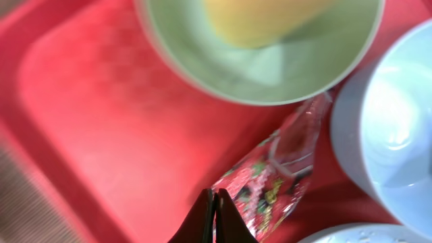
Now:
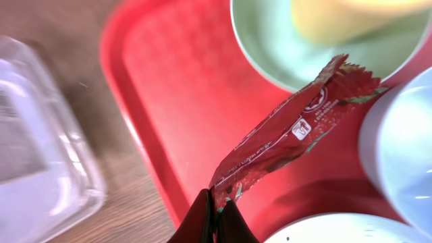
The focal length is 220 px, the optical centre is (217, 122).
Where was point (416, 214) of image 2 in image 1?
[408, 207]
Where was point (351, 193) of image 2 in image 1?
[337, 201]
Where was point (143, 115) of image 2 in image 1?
[62, 168]
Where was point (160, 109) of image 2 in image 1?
[86, 154]
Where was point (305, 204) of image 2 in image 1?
[291, 227]
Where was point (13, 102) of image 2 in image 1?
out of view
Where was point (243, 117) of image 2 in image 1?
[196, 142]
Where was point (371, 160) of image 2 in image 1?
[351, 160]
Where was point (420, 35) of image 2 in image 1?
[377, 9]
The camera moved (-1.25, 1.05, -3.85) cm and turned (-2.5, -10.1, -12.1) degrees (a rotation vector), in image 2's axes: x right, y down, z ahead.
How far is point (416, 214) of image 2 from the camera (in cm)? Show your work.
In image 1: (408, 207)
Lens distortion: small
Corrected for the turn = (408, 207) rotated by (2.5, 10.1, 12.1) degrees = (456, 259)
Disparity in y = 259 - 214 = 45 px
Pixels from centre = 259 - 122 = 137 px
Depth = (focal length × move down - pixels from centre × move ahead) / disparity = (220 × 1.05 - 137 × (-3.85)) / 45 = (231 - (-527.45)) / 45 = 758.45 / 45 = 16.9 cm
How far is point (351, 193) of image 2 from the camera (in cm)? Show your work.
In image 1: (337, 201)
Lens distortion: small
Corrected for the turn = (337, 201) rotated by (2.5, 10.1, 12.1) degrees = (369, 228)
Disparity in y = 228 - 193 = 35 px
Pixels from centre = 228 - 122 = 106 px
Depth = (focal length × move down - pixels from centre × move ahead) / disparity = (220 × 1.05 - 106 × (-3.85)) / 35 = (231 - (-408.1)) / 35 = 639.1 / 35 = 18.3 cm
